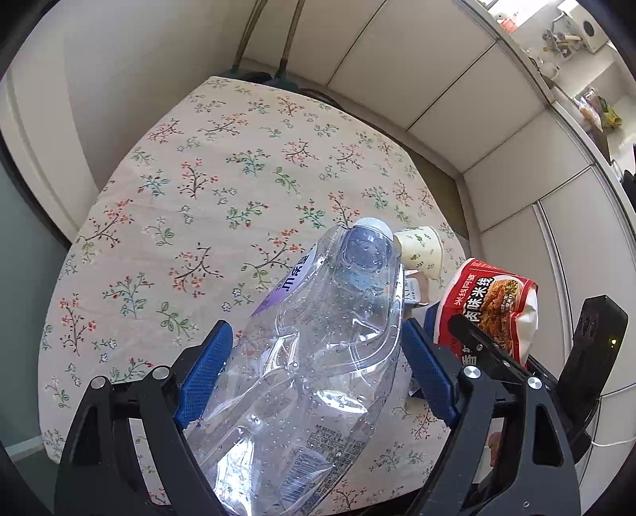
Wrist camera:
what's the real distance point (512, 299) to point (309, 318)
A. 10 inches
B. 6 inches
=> B
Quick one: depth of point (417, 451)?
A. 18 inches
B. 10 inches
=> B
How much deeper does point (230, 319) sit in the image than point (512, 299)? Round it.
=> 3 inches
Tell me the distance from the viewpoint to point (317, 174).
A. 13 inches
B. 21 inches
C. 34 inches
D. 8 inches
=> A
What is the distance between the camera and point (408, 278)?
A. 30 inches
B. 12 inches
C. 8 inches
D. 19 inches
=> B
